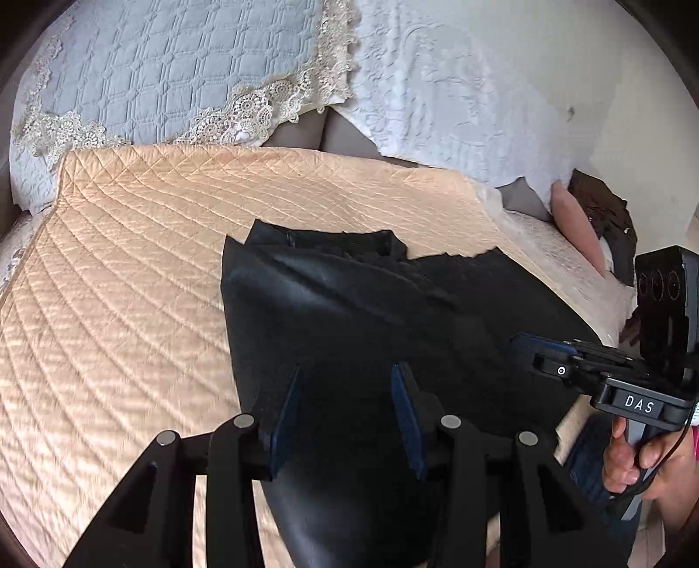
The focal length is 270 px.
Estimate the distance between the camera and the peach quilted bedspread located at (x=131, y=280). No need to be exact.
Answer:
Around 20 cm
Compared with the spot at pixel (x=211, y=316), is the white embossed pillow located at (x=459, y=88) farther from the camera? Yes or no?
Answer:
Yes
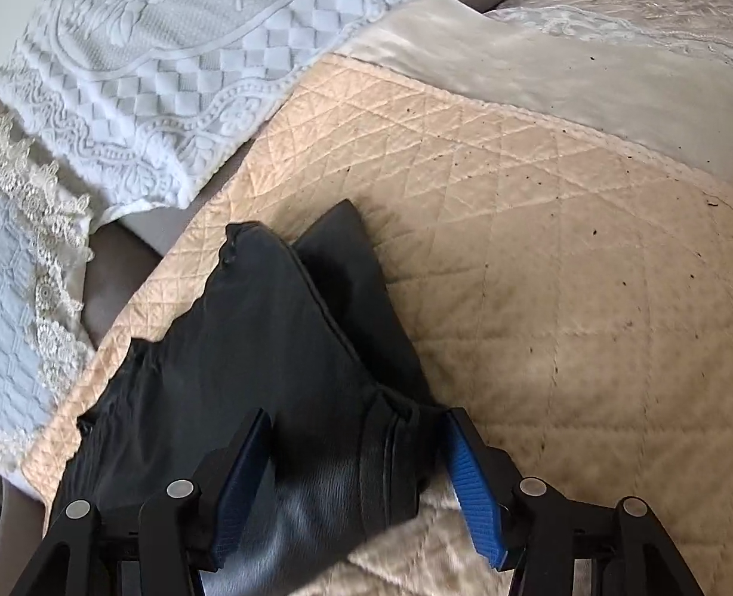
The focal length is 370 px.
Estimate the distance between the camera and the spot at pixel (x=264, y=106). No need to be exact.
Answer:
Around 33 cm
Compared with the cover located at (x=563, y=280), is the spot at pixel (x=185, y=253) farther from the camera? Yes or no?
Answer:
Yes
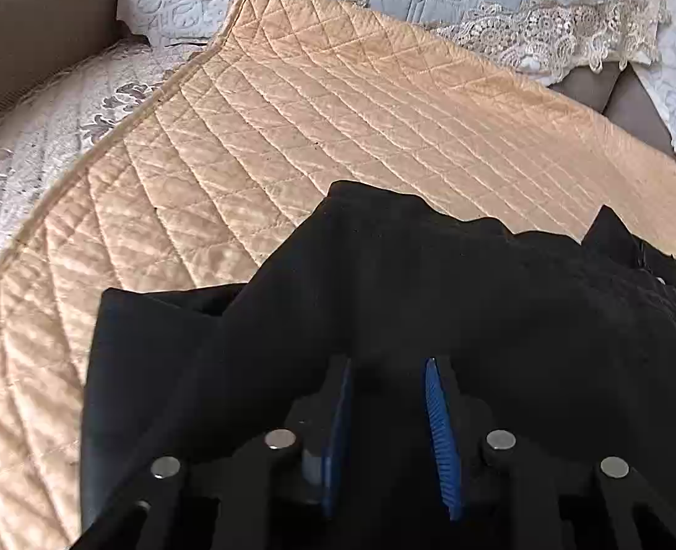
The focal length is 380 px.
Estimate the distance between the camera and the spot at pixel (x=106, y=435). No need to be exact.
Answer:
Around 9 cm
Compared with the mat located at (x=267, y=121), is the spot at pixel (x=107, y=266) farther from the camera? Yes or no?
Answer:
No
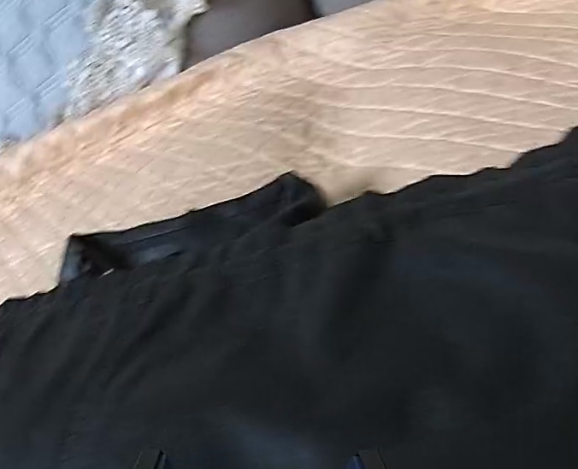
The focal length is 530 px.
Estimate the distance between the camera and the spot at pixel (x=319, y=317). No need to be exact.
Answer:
Around 20 cm
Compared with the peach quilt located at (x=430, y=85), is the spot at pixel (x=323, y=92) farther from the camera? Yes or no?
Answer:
Yes
